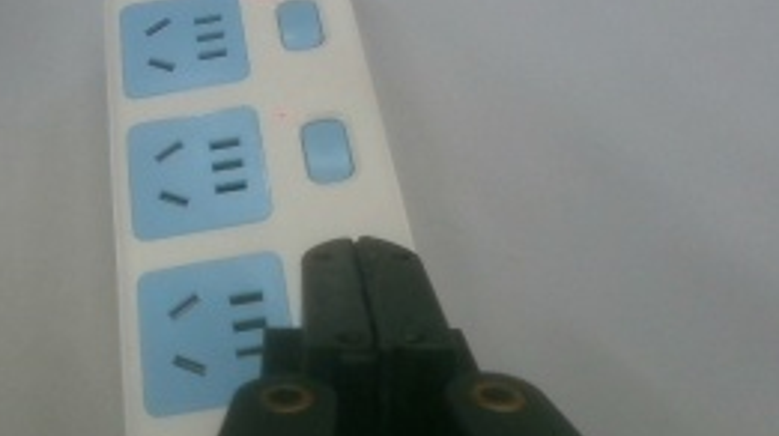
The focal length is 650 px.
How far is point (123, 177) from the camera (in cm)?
16.3
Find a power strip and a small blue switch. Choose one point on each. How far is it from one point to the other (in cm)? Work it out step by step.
Power strip: at (249, 135), depth ≈ 16.6 cm
Small blue switch: at (326, 147), depth ≈ 16.3 cm
Gap across the image ≈ 2.0 cm
Depth gap = 16.6 − 16.3 = 0.3 cm
Distance = √(gap across the image² + depth gap²) = √(2.0² + 0.3²) = 2.0 cm
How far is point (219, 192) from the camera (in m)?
0.160
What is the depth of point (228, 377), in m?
0.142
